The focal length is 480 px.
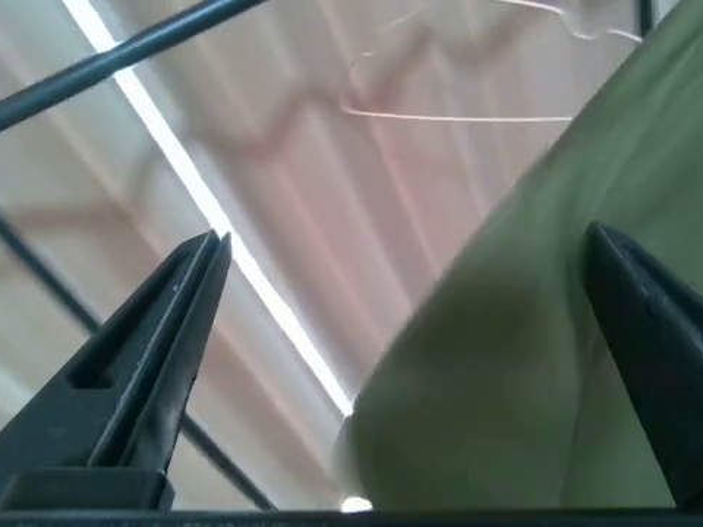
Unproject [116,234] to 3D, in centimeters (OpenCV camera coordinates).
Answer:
(-34.2, -4.2, 70.6)

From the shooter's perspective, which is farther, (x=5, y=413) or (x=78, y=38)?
(x=5, y=413)

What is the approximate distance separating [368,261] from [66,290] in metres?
0.448

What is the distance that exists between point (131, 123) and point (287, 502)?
0.869 metres

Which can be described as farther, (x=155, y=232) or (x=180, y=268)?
(x=155, y=232)

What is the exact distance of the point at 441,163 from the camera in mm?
766

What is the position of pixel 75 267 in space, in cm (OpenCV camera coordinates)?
(-38.7, 0.5, 68.0)

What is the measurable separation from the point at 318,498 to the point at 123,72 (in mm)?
986

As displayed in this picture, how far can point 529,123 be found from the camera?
780 mm

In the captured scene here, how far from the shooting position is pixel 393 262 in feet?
2.726

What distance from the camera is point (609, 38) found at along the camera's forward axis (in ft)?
2.420

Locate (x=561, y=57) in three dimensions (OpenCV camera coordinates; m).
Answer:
(0.330, -0.323, 0.736)

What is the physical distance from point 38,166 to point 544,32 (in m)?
0.731

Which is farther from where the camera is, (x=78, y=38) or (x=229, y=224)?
(x=229, y=224)

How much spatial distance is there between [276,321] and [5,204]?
40.3cm

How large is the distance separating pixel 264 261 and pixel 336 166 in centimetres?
18.0

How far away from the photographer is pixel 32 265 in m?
0.496

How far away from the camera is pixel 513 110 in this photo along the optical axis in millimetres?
763

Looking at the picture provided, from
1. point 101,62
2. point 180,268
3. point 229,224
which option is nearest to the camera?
point 180,268

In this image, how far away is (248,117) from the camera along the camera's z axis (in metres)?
0.672

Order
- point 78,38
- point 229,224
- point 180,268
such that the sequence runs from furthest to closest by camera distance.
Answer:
point 229,224 → point 78,38 → point 180,268

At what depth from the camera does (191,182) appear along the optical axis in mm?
654

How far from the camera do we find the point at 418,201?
790 millimetres
